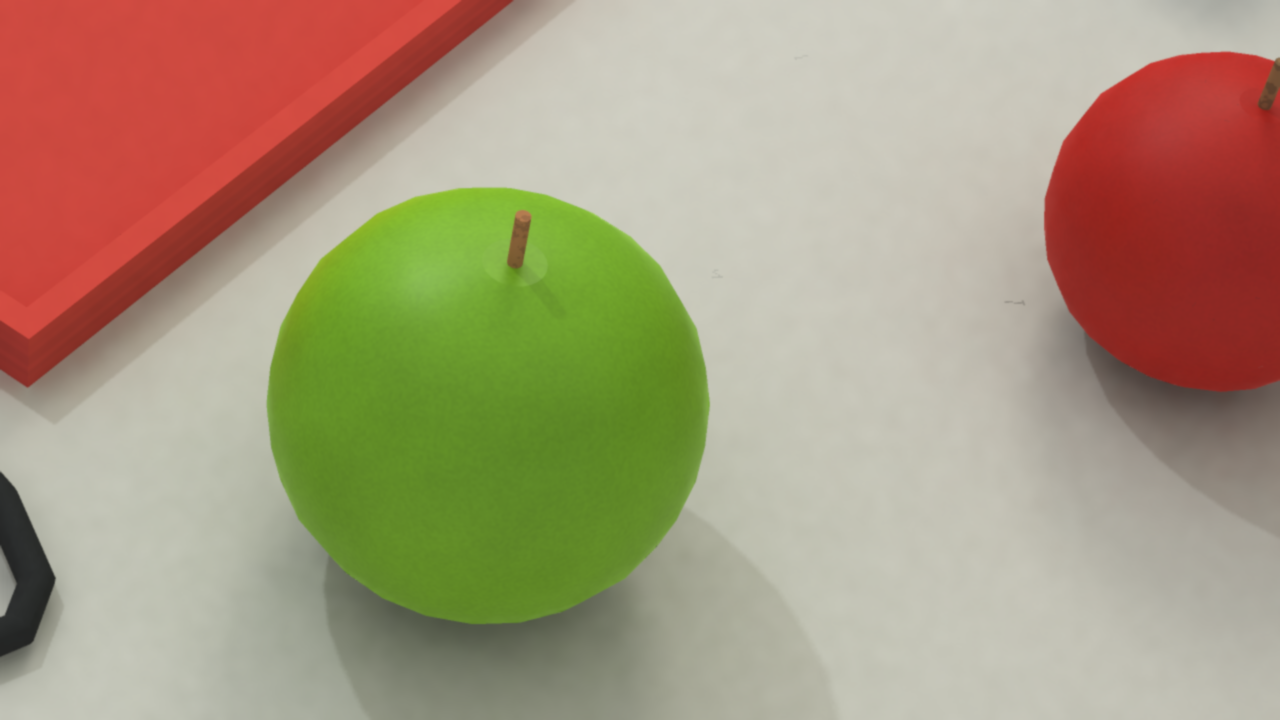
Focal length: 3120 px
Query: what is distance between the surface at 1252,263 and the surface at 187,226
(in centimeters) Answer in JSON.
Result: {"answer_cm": 18.7}
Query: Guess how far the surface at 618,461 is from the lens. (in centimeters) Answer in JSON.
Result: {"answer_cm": 47.8}
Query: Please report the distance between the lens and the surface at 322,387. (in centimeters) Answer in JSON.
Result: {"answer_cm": 47.9}
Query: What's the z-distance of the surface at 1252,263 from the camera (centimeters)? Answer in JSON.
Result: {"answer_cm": 53.9}
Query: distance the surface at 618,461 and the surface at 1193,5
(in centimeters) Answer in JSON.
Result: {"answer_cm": 23.4}
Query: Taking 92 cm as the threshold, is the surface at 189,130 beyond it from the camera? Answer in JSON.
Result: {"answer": false}
